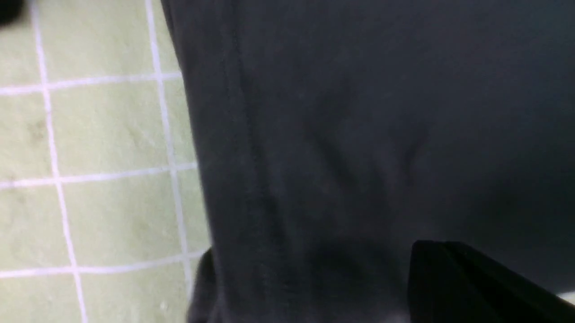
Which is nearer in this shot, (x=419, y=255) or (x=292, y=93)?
(x=419, y=255)

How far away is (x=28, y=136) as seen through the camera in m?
0.167

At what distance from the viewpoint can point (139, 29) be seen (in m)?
0.165

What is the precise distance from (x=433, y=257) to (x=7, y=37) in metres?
0.178

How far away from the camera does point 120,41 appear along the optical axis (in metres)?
0.165

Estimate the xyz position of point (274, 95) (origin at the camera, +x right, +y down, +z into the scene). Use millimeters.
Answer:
(-6, -29, 163)

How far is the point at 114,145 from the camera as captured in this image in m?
0.169

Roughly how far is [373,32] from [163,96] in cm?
8.9

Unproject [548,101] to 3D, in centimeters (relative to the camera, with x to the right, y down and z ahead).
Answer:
(10.4, -2.6, 16.4)

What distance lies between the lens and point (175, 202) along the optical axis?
6.83 inches

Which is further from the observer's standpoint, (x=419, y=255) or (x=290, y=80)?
(x=290, y=80)

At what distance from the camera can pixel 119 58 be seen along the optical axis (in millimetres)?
166

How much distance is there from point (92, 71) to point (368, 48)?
0.111 m

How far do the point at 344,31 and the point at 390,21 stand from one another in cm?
1.8

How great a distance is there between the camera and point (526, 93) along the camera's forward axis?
16.3 centimetres

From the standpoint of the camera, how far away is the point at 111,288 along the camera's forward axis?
0.575 ft

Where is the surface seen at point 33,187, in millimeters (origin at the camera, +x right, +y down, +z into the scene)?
(-106, 9, 169)

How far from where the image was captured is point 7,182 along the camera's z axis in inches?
6.64

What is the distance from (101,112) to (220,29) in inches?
2.34
